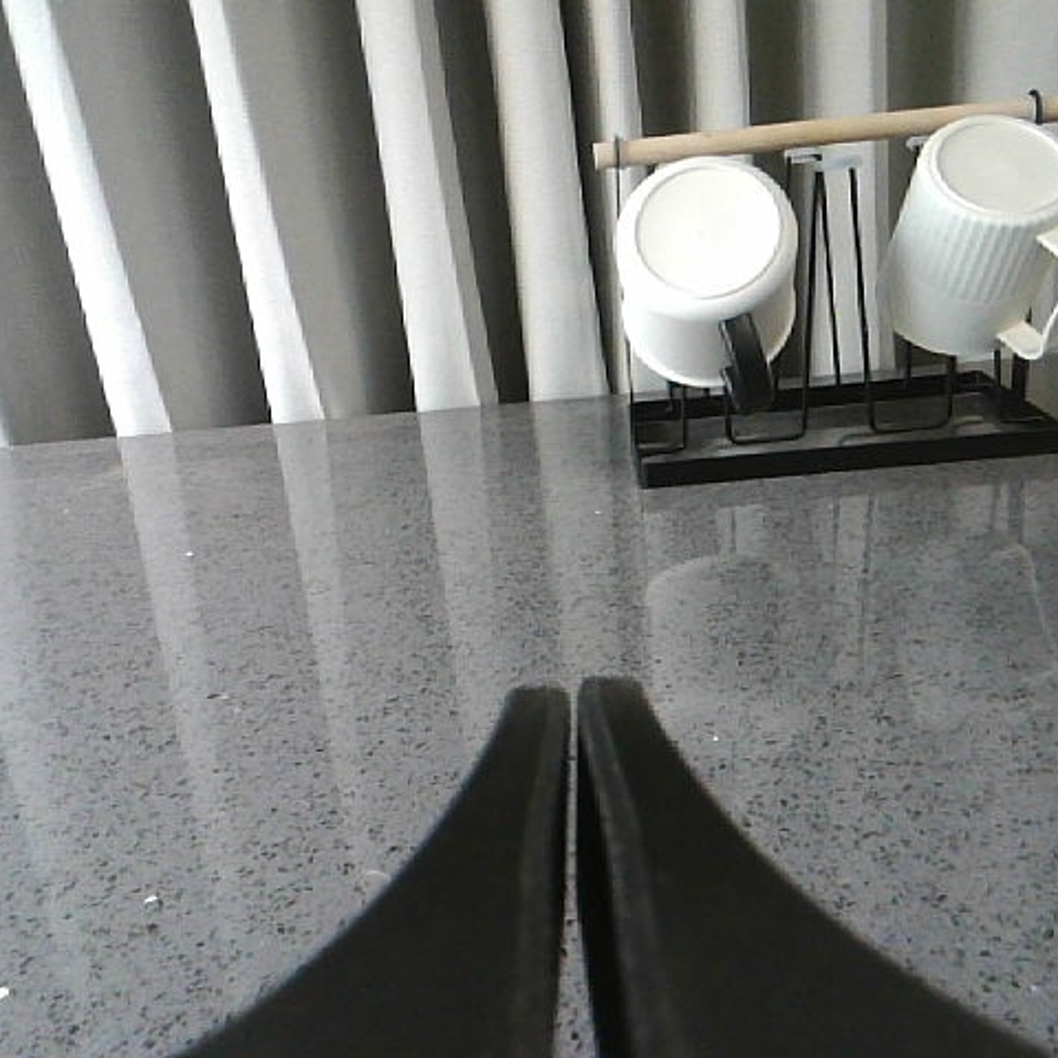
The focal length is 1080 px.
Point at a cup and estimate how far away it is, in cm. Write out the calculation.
Pixel: (984, 230)
Endpoints: (962, 356), (1039, 126)
Apparent span = sqrt((1039 - 962)**2 + (356 - 126)**2) = 243 px
Physical span ~ 11.9 cm
Distance = focal length * physical span / apparent span = 1080 * 11.9 / 243 = 52.9 cm
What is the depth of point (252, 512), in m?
0.607
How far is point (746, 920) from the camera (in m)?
0.070
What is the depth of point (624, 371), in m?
0.783
